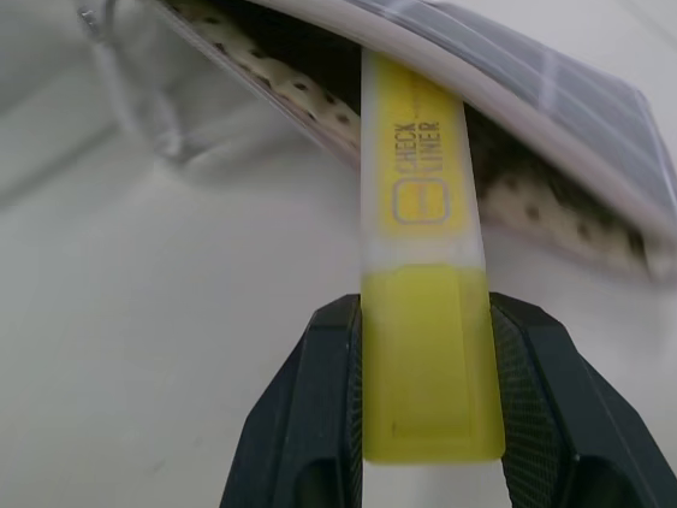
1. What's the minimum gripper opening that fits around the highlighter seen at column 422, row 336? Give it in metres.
About 0.024 metres across.
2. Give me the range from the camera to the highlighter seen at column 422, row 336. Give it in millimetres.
The camera is 86 millimetres from the highlighter seen at column 422, row 336.
